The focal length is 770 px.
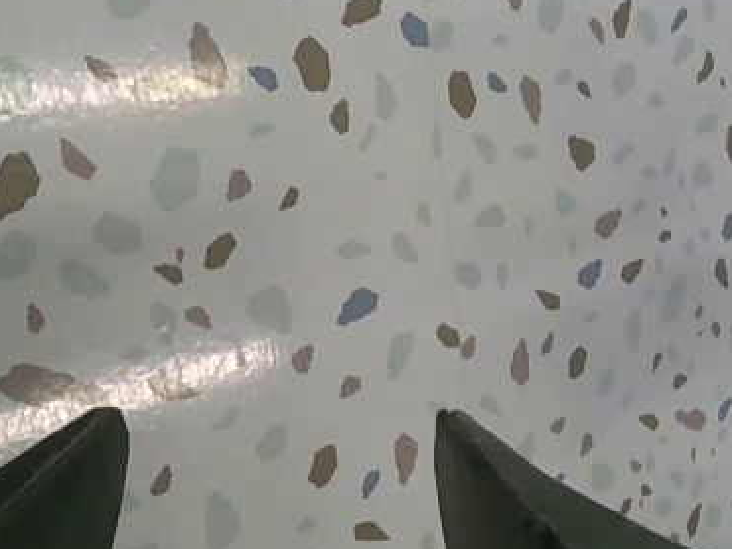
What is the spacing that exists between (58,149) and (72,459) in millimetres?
135

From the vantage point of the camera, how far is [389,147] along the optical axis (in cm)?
29.3

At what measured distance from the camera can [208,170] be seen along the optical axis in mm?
249

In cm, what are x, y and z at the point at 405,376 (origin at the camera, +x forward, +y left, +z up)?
(30.5, -1.5, -4.0)

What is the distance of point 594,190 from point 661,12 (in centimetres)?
10.0

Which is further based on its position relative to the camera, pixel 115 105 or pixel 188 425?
pixel 188 425

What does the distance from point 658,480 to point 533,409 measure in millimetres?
112

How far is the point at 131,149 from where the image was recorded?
23.3 centimetres

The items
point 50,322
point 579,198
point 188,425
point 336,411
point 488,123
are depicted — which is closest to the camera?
point 50,322

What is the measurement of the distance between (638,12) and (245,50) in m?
0.215

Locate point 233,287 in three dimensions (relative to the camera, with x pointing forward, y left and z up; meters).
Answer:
(0.257, 0.045, -0.004)

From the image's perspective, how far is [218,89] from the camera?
249mm

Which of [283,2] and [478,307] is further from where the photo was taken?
[478,307]

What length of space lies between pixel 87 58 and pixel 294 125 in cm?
7.3

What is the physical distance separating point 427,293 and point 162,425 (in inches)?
4.63

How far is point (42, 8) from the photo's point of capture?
215mm

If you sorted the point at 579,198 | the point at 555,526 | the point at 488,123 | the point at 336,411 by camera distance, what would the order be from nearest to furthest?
the point at 555,526
the point at 336,411
the point at 488,123
the point at 579,198

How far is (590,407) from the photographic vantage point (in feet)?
1.232

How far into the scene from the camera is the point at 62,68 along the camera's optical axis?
0.720 ft

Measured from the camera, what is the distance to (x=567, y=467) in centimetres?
36.8

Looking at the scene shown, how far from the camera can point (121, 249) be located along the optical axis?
0.233 meters

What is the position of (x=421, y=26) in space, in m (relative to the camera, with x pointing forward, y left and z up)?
(0.298, -0.021, 0.095)
